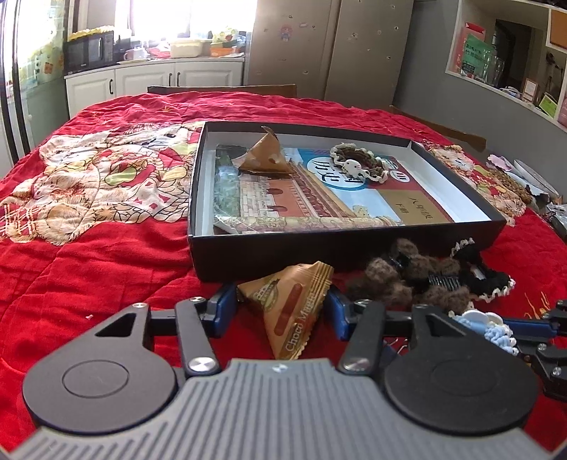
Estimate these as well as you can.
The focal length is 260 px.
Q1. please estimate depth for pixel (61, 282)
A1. about 14.0 cm

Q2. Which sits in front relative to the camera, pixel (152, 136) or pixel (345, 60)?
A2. pixel (152, 136)

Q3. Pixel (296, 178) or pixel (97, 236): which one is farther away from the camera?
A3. pixel (296, 178)

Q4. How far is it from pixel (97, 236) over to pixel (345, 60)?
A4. about 150.4 cm

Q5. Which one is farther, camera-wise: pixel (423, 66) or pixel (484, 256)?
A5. pixel (423, 66)

